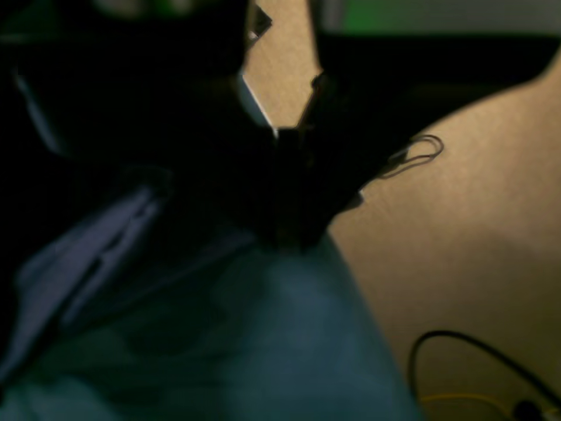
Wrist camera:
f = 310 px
Which sits further from the lens, point (31, 312) or point (498, 134)?
A. point (498, 134)
B. point (31, 312)
Answer: A
Which sits further from the lens, point (493, 172) or point (259, 361)?
A. point (493, 172)
B. point (259, 361)
Answer: A
Give the depth of point (401, 235) relative to the camera.
A. 92.4 cm
B. 172.6 cm
C. 49.4 cm
D. 26.5 cm
Answer: A
Tell me the distance from the viewpoint to point (296, 44).
A. 54.3 cm
B. 87.9 cm
Answer: B
need distance point (259, 361) to point (31, 312)
A. 11.5 cm
B. 18.2 cm
C. 28.7 cm
Answer: A
Give me the depth of point (288, 28).
A. 20.5 cm
B. 87.6 cm
C. 53.9 cm
D. 33.2 cm
Answer: B
Report the point-to-point distance between point (288, 28) and point (401, 235).
A. 145.4 cm
B. 67.8 cm
C. 311.8 cm
D. 31.6 cm
Answer: B
